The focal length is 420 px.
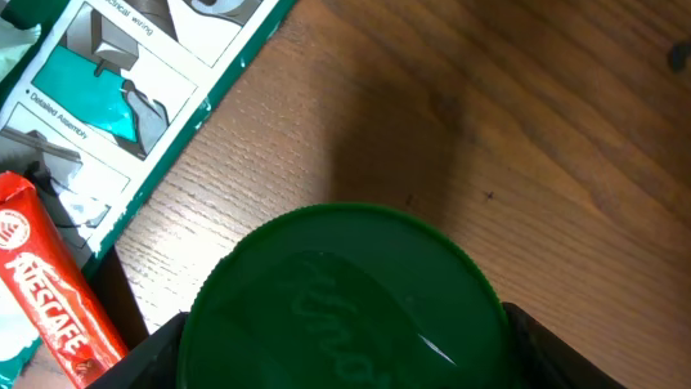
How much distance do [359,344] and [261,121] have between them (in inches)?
5.09

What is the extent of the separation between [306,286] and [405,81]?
131mm

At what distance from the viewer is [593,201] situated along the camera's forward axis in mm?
202

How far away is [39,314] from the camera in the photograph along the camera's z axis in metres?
0.167

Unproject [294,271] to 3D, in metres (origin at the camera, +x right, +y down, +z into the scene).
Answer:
(-0.010, 0.014, 0.079)

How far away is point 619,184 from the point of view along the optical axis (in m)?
0.201

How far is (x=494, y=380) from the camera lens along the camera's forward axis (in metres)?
0.078

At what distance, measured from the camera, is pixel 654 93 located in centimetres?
19.5

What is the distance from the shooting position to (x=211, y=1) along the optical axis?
0.162 m

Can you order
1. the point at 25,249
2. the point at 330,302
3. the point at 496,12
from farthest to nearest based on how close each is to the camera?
1. the point at 496,12
2. the point at 25,249
3. the point at 330,302

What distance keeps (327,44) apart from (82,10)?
9.5cm

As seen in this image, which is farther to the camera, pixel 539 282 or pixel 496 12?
pixel 539 282

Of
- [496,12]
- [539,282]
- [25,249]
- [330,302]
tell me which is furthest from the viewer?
[539,282]

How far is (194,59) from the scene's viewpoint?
16.5cm

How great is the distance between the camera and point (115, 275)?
18.8 centimetres

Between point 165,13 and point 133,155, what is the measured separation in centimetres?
5.7

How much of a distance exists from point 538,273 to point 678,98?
0.344 ft

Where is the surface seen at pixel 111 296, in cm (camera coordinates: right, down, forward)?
(-10.8, 4.7, 19.0)

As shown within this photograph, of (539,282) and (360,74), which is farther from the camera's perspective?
(539,282)

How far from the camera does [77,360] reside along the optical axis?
177 millimetres

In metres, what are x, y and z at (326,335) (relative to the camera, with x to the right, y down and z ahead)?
(-0.003, 0.025, 0.075)

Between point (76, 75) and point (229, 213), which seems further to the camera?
point (229, 213)

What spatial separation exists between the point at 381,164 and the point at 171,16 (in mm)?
105
